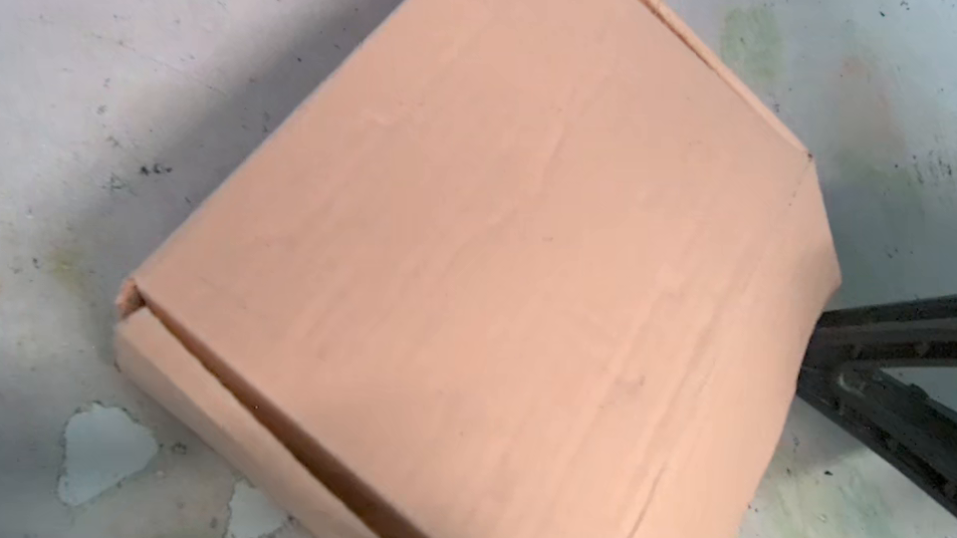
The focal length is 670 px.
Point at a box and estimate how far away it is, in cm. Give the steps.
Position in the image: (479, 312)
Edge pixels: (306, 100), (736, 528)
Apparent size = √((736 − 306)² + (528 − 100)²) = 607 px
Actual size ≈ 13.8 cm
Depth = focal length × actual size ÷ apparent size = 670 × 13.8 ÷ 607 = 15.2 cm
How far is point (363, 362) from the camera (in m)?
0.127
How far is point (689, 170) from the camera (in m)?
0.170
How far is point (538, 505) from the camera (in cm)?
13.1
